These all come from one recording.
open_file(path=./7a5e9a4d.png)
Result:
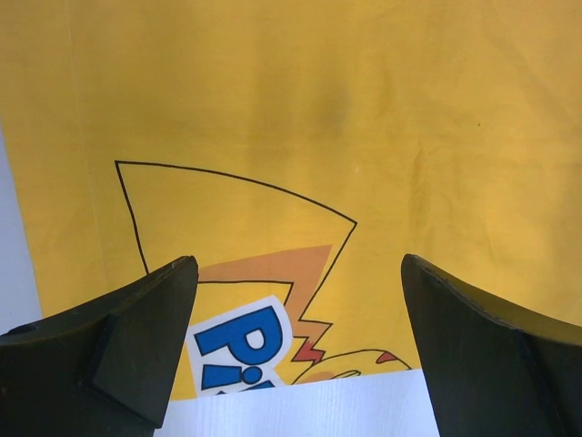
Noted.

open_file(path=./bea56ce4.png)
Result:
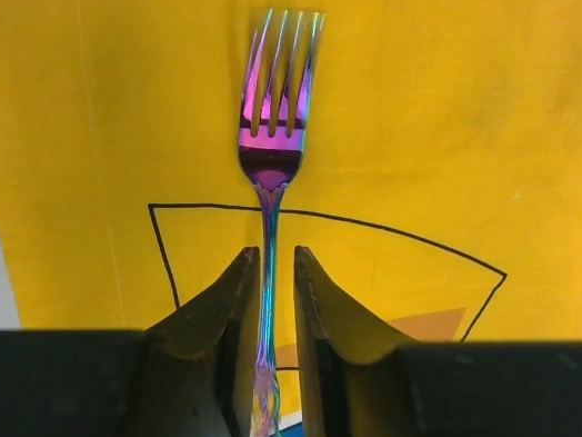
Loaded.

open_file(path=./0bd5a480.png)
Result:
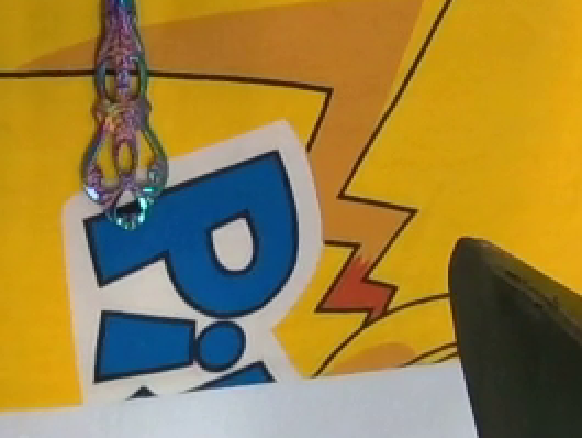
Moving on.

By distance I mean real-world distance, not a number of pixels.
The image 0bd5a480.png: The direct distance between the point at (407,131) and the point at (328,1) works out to 5.2 cm.
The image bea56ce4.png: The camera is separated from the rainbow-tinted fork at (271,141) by 16.6 cm.
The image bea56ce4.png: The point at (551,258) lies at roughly 21.7 cm from the camera.
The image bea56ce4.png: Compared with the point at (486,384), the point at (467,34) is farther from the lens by 13.9 cm.
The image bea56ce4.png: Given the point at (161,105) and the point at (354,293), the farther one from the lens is the point at (354,293).
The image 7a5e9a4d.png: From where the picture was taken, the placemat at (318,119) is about 24.1 cm away.
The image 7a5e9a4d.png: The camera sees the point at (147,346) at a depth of 10.3 cm.
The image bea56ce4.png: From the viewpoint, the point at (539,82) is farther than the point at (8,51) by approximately 3.9 cm.
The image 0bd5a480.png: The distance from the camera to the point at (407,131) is 28.3 cm.
